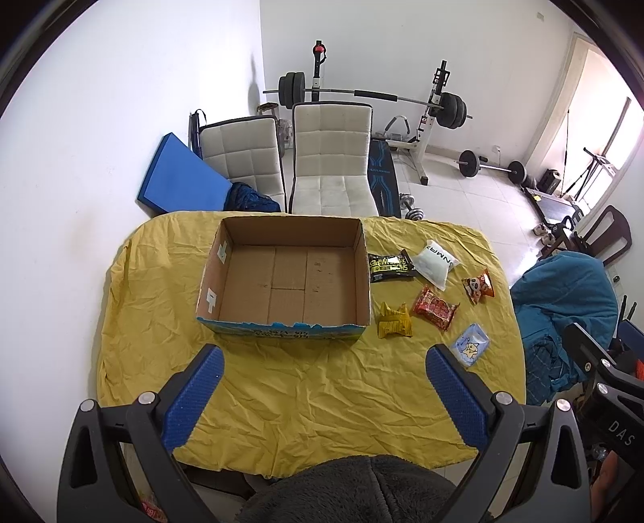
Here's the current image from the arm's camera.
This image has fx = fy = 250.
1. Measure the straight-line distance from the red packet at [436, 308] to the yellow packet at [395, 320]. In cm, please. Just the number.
11.5
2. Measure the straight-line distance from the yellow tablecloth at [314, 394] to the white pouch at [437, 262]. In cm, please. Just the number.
42.3
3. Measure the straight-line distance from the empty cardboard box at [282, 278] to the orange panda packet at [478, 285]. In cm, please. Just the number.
49.3
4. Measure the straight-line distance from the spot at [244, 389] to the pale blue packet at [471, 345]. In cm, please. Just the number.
50.4
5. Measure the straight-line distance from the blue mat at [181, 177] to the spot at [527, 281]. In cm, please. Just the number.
140.2
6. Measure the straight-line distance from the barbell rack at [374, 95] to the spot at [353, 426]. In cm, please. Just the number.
192.1
